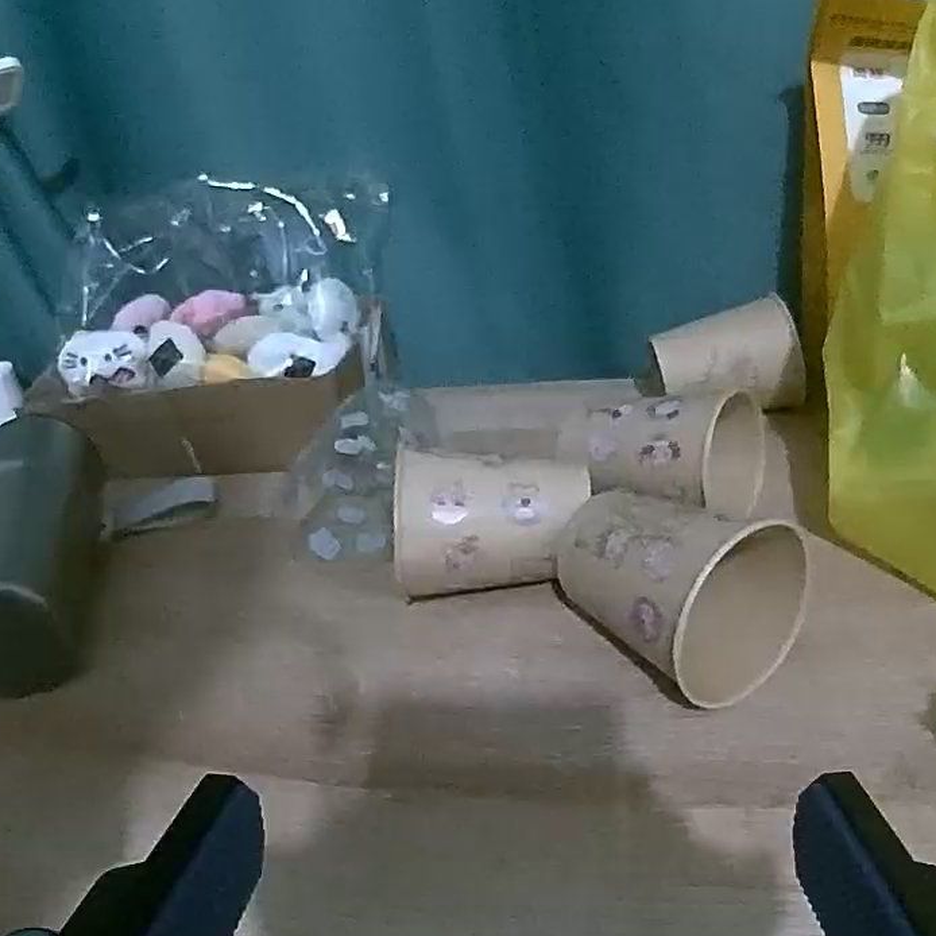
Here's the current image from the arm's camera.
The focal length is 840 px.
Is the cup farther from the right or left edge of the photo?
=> left
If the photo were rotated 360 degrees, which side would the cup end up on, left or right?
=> right
